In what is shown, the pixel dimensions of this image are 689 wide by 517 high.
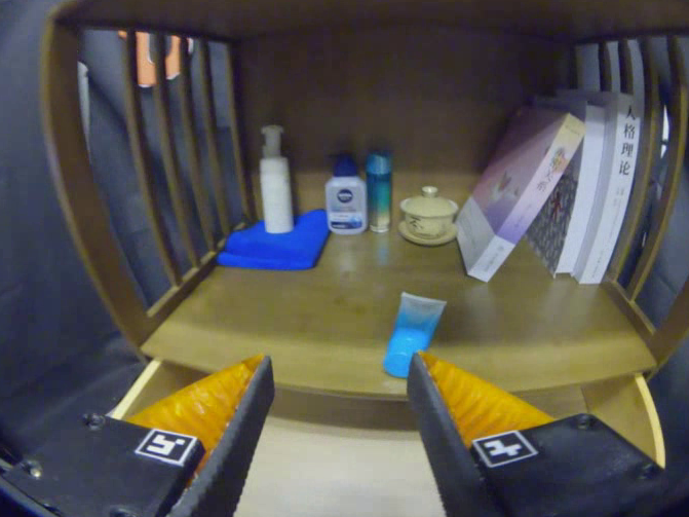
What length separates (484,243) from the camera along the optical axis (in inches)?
14.45

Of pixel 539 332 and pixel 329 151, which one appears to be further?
pixel 329 151

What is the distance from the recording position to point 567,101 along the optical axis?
0.905 feet

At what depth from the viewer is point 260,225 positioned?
51.9 centimetres

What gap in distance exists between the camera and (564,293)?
13.08 inches

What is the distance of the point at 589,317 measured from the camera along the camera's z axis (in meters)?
0.287

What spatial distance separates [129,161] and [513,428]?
110.7 centimetres

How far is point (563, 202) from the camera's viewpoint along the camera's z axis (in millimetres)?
335

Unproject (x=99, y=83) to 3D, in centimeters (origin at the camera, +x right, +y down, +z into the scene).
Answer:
(-77.3, -59.0, 65.3)

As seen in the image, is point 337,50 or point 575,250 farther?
point 337,50

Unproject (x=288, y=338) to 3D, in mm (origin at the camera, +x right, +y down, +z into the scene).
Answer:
(-55, 91, 314)

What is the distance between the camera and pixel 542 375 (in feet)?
0.774

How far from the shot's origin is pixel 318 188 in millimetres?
522

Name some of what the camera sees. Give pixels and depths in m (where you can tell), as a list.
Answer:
- blue tube [412, 333]: 0.269 m
- drawer [341, 481]
- small white bottle [346, 202]: 0.480 m
- white pump bottle [274, 183]: 0.472 m
- lidded cup [429, 215]: 0.429 m
- folded blue cloth [279, 247]: 0.434 m

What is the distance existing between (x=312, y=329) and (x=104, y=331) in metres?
1.085

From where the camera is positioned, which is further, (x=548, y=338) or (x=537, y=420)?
(x=548, y=338)

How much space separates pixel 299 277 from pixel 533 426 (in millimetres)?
356

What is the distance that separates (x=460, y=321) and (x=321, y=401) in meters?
0.196
